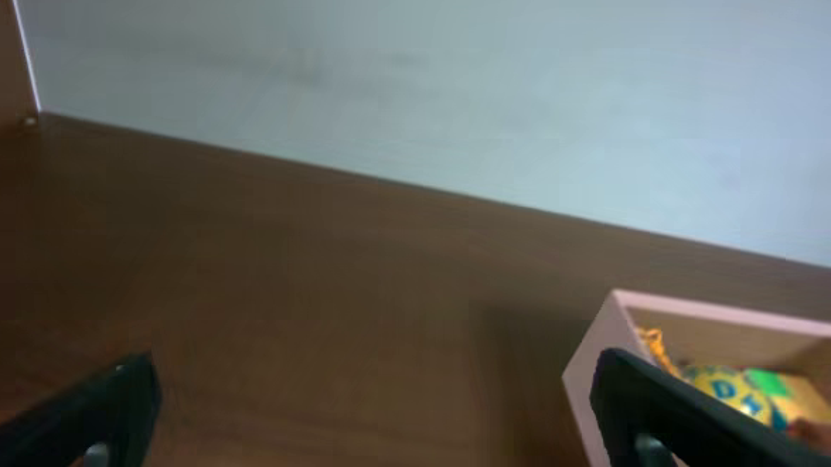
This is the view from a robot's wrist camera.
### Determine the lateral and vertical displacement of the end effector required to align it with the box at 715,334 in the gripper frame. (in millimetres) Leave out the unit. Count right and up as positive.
[267, -174]

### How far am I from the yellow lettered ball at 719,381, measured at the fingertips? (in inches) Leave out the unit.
14.3

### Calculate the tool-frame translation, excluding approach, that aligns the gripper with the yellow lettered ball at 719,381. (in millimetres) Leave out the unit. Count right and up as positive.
[254, -189]

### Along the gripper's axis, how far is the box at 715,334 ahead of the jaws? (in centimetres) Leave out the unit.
21.3

